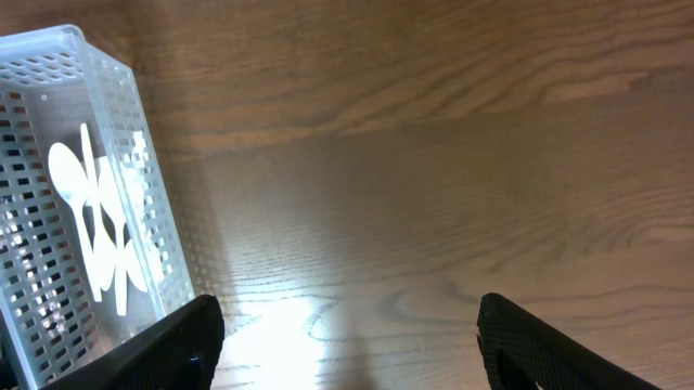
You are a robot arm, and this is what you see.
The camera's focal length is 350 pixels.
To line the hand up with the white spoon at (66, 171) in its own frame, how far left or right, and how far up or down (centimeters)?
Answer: left by 27.3 centimeters; down by 5.1 centimeters
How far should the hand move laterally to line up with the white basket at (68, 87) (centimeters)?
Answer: left by 27.3 centimeters
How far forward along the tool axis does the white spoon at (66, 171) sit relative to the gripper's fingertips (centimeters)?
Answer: 24.5 centimeters
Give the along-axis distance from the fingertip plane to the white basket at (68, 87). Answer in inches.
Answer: 11.1 inches
